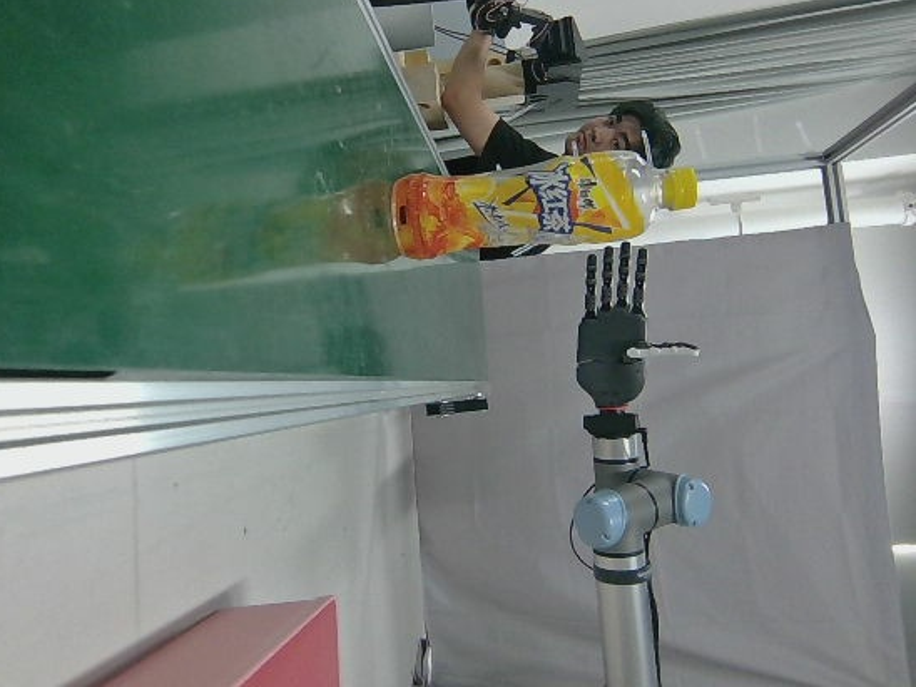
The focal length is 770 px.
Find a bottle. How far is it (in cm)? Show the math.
Location: (599, 198)
Edges: (541, 164), (548, 242)
Span in the image = sqrt((548 - 541)^2 + (242 - 164)^2) = 78 px
Actual span ≈ 5.9 cm
Depth = focal length * actual span / span in the image = 770 * 5.9 / 78 = 58.2 cm
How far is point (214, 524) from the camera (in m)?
0.690
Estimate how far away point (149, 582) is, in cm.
57.4
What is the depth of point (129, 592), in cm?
54.8
